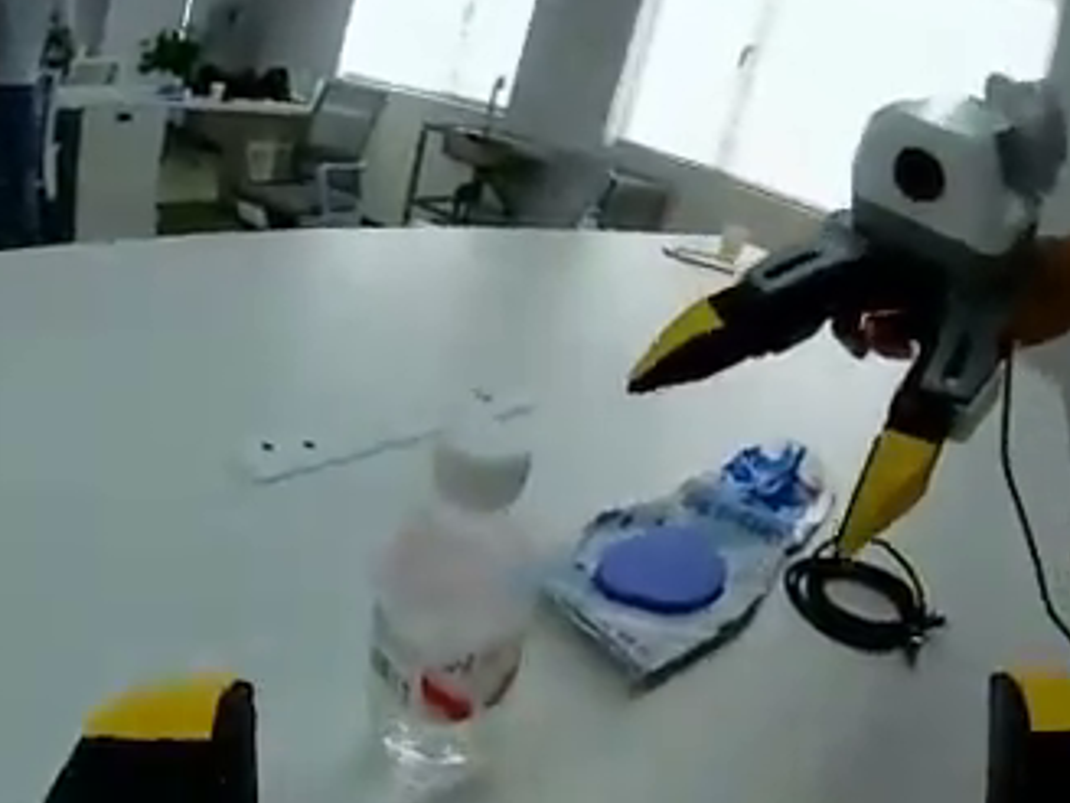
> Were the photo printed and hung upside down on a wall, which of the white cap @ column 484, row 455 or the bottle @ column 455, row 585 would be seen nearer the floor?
the white cap
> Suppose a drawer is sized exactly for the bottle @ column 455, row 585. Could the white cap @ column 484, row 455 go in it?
yes
